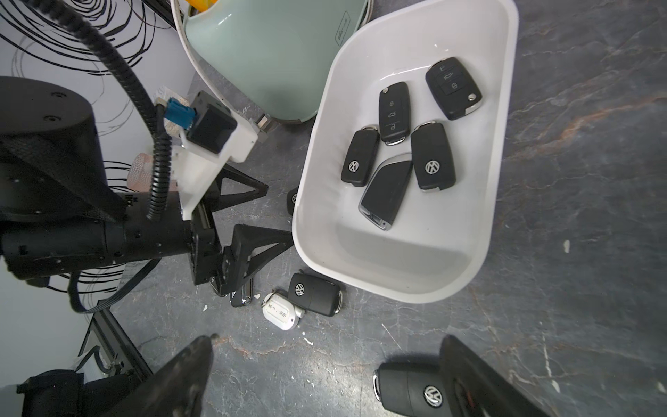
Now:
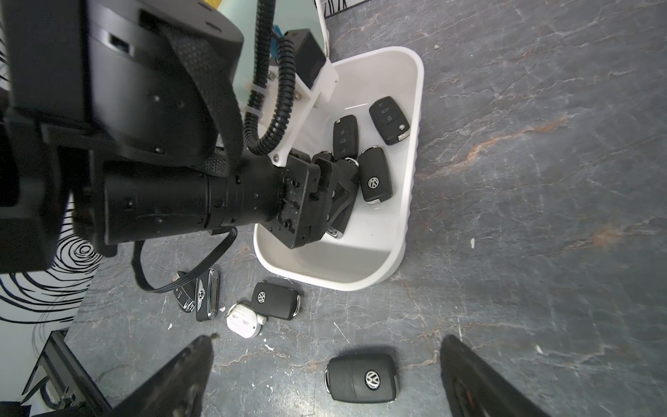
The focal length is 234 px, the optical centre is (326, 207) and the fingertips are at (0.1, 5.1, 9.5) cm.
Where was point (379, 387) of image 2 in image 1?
[442, 406]
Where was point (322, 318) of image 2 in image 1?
[367, 317]
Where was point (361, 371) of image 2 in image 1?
[418, 385]
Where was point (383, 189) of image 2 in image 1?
[444, 175]
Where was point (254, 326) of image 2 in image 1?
[292, 318]
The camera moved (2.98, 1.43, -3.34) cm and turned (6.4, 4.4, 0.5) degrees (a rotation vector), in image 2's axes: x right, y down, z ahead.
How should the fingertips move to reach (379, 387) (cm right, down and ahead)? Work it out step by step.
Same point in image 1: (442, 406)
Lens distortion: small
Corrected for the turn = (442, 406) rotated by (-6.4, -4.4, -0.5) degrees = (433, 446)
Parallax in y = 446 − 387 = 59 px
Pixels from centre = 446 − 207 = 239 px
Depth = (focal length × move down − pixels from centre × move ahead) ÷ parallax = (234 × 1.43 − 239 × (-3.34)) ÷ 59 = (334.62 − (-798.26)) ÷ 59 = 1132.88 ÷ 59 = 19.2 cm
Right of the camera ≈ 4.4 cm
Down from the camera ≈ 13.8 cm
Offset = (right, down, depth) − fingertips = (4.4, 13.8, 19.2) − (0.1, 5.1, 9.5) = (4.3, 8.7, 9.7) cm
Between the fingers? no
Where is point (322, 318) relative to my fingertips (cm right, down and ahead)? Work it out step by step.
Same point in image 1: (367, 317)
Lens distortion: small
Corrected for the turn = (367, 317) rotated by (-6.4, -4.4, -0.5) degrees = (352, 349)
Parallax in y = 349 − 318 = 31 px
Pixels from centre = 349 − 207 = 142 px
Depth = (focal length × move down − pixels from centre × move ahead) ÷ parallax = (234 × 1.43 − 142 × (-3.34)) ÷ 31 = (334.62 − (-474.28)) ÷ 31 = 808.9 ÷ 31 = 26.1 cm
Right of the camera ≈ -0.4 cm
Down from the camera ≈ 11.6 cm
Offset = (right, down, depth) − fingertips = (-0.4, 11.6, 26.1) − (0.1, 5.1, 9.5) = (-0.5, 6.5, 16.6) cm
Between the fingers? no
